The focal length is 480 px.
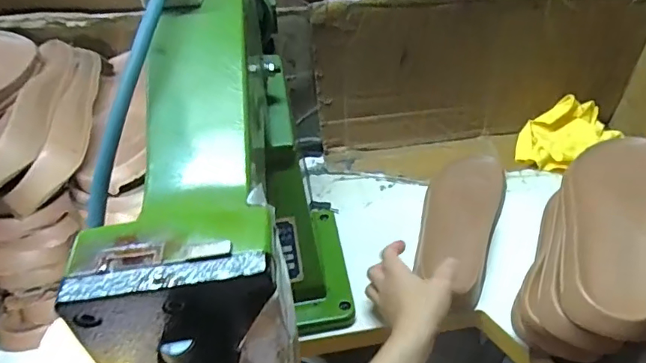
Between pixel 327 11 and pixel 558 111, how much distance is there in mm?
402

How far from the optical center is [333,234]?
64.0 centimetres

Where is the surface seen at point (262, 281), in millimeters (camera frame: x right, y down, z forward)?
(-23, 38, 185)

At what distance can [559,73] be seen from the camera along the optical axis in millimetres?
747

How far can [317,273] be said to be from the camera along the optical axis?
1.814ft

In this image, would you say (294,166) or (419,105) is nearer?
(294,166)

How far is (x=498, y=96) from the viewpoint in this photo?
77.1 cm

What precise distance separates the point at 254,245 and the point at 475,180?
0.532m

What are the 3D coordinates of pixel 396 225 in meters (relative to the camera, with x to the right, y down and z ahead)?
(0.104, 0.062, 0.670)

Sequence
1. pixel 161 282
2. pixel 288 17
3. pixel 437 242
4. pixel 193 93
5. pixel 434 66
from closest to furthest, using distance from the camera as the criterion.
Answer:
pixel 161 282
pixel 193 93
pixel 437 242
pixel 288 17
pixel 434 66

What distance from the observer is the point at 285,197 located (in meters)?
0.526

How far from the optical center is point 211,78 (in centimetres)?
29.4

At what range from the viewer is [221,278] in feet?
0.596

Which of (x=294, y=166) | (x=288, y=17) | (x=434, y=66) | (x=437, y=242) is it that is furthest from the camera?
(x=434, y=66)

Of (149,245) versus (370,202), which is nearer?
(149,245)

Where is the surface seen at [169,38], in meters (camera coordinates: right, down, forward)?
(-0.094, -0.089, 0.316)

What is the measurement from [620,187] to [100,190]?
474 millimetres

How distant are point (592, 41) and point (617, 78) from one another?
0.086 metres

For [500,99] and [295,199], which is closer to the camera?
[295,199]

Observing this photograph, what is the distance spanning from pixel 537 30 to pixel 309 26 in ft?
1.112

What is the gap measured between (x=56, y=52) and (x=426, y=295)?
1.675 ft

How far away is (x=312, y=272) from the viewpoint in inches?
21.66

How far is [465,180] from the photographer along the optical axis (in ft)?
2.205
